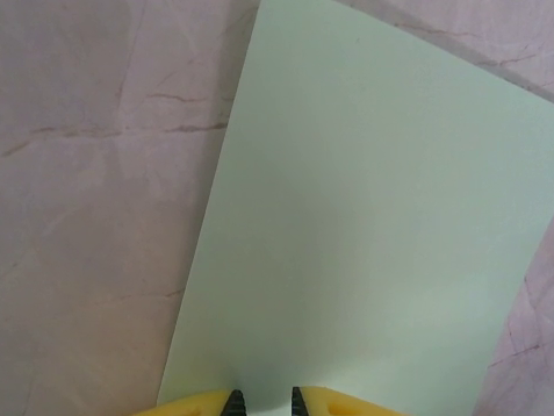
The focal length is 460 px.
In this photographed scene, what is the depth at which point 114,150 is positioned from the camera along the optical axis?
0.066 metres

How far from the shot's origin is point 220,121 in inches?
2.85

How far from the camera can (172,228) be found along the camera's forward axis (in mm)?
73

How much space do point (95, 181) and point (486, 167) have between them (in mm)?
82

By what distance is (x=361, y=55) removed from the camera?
0.081 meters

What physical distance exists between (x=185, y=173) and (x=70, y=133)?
0.70 inches

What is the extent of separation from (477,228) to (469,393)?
0.172 feet

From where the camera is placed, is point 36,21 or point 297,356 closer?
point 36,21

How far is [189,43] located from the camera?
2.65 inches

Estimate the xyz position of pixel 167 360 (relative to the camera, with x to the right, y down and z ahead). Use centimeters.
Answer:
(-1.9, 2.7, 7.9)

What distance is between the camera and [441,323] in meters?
0.112

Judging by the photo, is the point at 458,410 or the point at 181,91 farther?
the point at 458,410

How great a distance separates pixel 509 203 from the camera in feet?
0.366

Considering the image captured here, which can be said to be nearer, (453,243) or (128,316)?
(128,316)

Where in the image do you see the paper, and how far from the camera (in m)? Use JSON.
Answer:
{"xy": [381, 236], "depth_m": 0.094}

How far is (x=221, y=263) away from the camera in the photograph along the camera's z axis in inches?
3.09

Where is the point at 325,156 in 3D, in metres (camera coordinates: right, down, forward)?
(0.009, -0.009, 0.083)

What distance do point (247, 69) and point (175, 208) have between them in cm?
2.5
